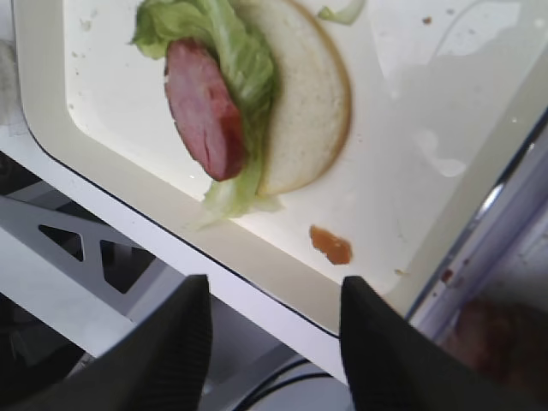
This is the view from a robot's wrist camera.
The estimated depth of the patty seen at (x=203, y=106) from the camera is 0.163 metres.
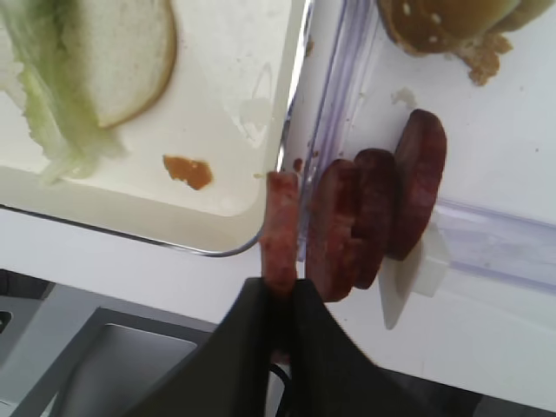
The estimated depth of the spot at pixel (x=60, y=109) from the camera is 0.179 metres.
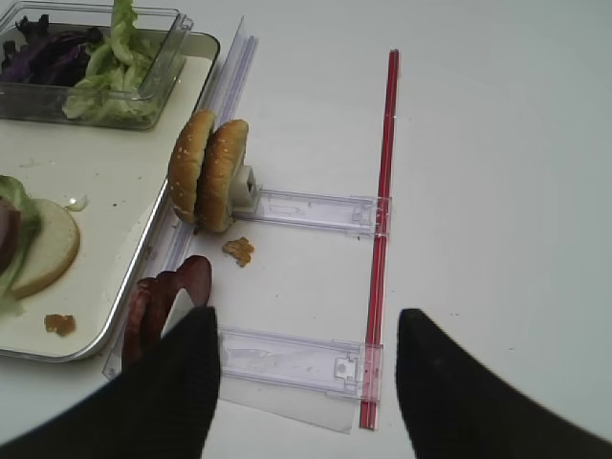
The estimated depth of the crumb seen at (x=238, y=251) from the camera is 0.382 metres.
